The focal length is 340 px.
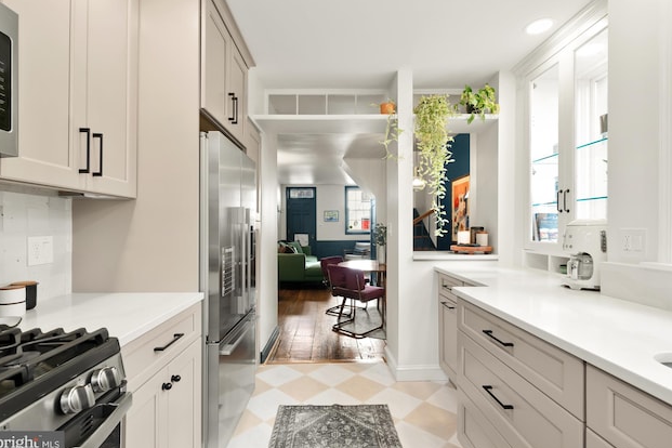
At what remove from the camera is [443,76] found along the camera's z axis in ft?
9.34

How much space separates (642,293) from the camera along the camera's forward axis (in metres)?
1.41

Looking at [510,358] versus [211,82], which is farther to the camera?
[211,82]

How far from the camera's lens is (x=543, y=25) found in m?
2.13

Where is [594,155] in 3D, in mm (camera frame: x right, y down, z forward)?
(1525, -405, 1990)

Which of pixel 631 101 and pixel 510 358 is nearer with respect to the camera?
pixel 510 358

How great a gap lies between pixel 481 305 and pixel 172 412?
1.37 m

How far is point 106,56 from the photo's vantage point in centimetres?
143

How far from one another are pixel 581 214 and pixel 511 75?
4.40ft

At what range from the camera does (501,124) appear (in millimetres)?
2742

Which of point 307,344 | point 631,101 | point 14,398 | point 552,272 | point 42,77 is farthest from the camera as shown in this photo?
point 307,344

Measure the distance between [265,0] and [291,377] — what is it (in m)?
2.63

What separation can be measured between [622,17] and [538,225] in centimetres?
136

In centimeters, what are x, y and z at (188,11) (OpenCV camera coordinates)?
(-73, -106, 168)

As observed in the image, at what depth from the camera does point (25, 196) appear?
142cm

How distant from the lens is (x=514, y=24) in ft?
7.01

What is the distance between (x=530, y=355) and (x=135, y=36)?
2199mm

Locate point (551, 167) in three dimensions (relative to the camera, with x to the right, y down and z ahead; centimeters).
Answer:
(151, -40, 236)

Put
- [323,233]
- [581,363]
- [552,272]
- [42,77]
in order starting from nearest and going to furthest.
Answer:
1. [581,363]
2. [42,77]
3. [552,272]
4. [323,233]

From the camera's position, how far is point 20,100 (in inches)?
39.6

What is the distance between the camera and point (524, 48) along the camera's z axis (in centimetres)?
241

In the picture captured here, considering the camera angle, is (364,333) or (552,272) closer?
(552,272)

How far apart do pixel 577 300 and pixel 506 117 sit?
1.75 meters
